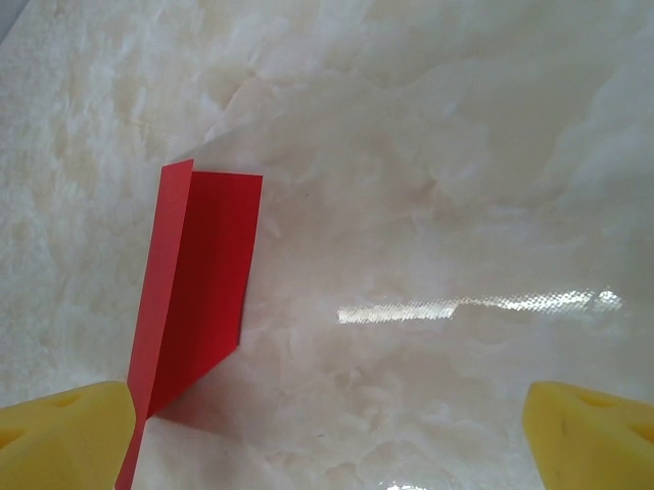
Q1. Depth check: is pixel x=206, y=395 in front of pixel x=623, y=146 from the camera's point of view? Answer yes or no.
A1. No.

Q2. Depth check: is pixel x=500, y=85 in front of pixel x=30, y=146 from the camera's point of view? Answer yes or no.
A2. Yes.

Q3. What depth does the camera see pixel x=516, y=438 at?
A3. Roughly 13.9 cm.

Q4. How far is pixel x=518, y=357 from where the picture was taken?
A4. Roughly 13.9 cm.

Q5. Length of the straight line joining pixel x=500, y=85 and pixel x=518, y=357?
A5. Roughly 9.8 cm.

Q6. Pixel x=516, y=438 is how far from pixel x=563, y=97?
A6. Roughly 11.8 cm.

